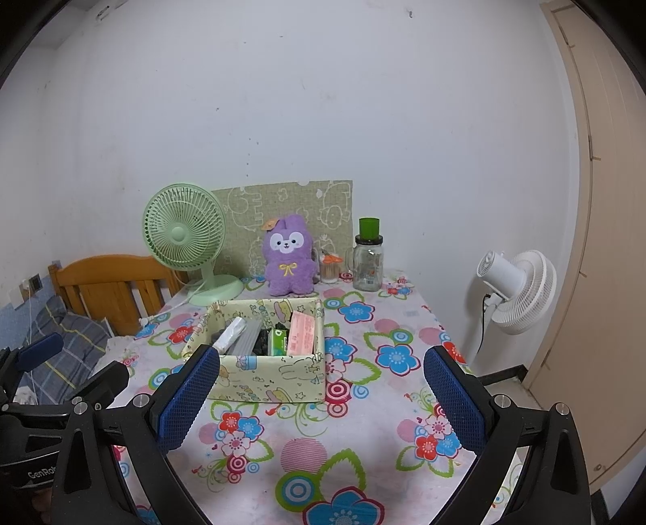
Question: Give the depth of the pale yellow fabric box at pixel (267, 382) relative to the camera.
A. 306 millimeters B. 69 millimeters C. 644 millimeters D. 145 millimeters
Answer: A.

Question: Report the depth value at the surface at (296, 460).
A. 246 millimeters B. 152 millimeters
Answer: A.

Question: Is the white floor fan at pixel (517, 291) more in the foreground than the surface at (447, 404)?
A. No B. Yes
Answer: A.

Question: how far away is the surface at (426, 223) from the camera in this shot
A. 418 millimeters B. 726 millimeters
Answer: B.

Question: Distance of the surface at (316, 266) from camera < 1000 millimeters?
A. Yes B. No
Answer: A.

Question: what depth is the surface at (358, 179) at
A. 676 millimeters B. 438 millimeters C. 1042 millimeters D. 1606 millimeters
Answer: A.

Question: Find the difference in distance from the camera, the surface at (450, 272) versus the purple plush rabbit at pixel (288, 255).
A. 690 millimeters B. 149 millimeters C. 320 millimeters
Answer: B.

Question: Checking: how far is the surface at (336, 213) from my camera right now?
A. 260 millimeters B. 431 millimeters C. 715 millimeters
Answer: C.

